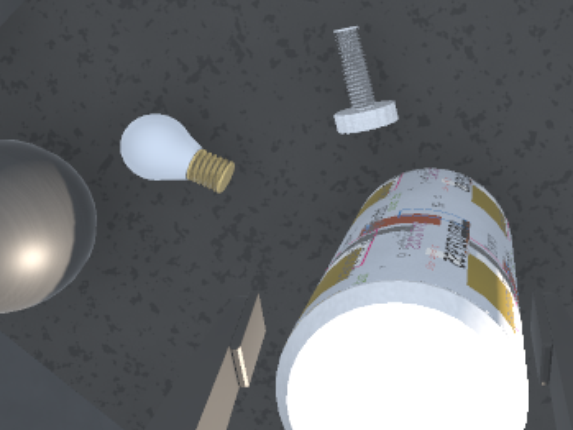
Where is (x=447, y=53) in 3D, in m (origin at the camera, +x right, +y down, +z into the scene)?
(0.062, -0.063, 0.264)

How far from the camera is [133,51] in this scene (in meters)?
0.298

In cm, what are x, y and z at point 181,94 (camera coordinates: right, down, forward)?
(-4.1, -5.0, 29.9)

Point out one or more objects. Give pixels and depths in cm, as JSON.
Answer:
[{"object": "bolt", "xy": [360, 91], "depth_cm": 26.3}, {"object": "bulb", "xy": [171, 153], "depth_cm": 28.3}, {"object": "can", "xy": [411, 347], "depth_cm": 17.2}]

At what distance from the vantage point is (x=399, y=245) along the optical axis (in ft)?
0.640

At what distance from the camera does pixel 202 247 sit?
318mm

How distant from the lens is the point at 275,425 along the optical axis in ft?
1.106

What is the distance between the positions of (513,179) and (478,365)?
0.406 feet

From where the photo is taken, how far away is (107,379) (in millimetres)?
352

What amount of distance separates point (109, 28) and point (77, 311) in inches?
5.05

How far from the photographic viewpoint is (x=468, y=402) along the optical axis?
0.565 ft

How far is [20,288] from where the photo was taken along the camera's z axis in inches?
10.98

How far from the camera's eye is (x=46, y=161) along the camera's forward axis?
0.287 metres

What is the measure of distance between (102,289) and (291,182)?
10.2 cm
